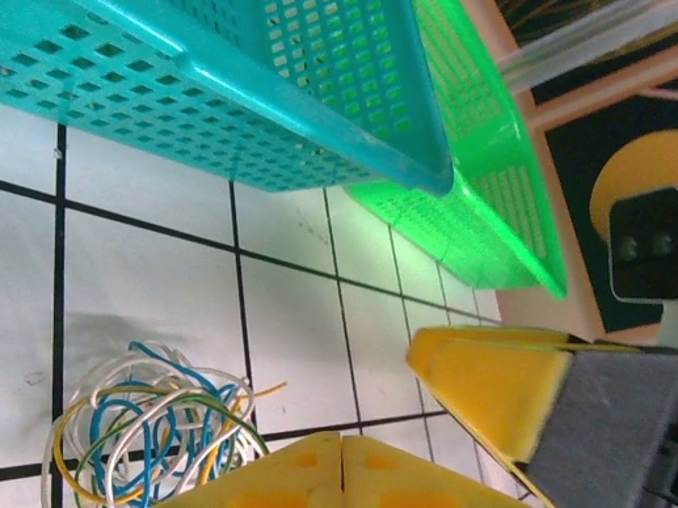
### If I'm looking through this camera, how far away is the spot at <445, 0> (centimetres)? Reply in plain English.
Maybe 50.7 centimetres.

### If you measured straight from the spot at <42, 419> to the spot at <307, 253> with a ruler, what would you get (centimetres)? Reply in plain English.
Roughly 19.7 centimetres in a straight line.

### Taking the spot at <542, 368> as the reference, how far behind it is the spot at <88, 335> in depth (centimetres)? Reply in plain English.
Looks like 5.4 centimetres.

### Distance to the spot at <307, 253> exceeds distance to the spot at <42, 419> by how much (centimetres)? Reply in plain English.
About 17.0 centimetres.

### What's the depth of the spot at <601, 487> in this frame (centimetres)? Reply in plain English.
It's roughly 13.9 centimetres from the lens.

